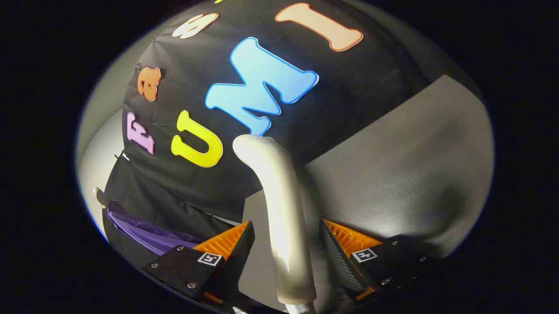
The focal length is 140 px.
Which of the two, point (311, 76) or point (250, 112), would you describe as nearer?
point (311, 76)

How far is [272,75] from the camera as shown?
376mm

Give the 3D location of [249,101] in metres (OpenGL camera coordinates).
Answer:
(-0.124, 0.245, -0.449)

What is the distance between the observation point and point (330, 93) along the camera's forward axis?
16.03 inches

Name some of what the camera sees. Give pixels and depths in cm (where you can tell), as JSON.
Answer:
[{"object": "grey tabletop", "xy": [415, 174]}, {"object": "white garment steamer", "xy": [279, 205]}, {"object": "pale wall strip", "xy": [98, 148]}, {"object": "purple garment", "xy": [148, 233]}, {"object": "black cloth wall", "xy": [349, 87], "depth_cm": 38.1}]

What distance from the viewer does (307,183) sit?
213mm

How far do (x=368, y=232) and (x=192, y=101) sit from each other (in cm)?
67.3

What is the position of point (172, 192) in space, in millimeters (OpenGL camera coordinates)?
(-797, -249, -769)

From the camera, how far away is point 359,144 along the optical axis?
0.563ft

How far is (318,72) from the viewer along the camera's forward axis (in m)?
0.357

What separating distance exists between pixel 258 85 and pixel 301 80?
0.462ft

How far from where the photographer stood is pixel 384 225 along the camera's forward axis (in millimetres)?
98

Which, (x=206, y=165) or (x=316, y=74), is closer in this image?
(x=316, y=74)

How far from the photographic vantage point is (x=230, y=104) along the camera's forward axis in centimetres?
45.8

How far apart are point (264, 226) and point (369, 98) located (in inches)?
21.61

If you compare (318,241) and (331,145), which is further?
(331,145)

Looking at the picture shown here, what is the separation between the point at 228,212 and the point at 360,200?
2.875 feet

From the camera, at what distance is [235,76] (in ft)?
1.237
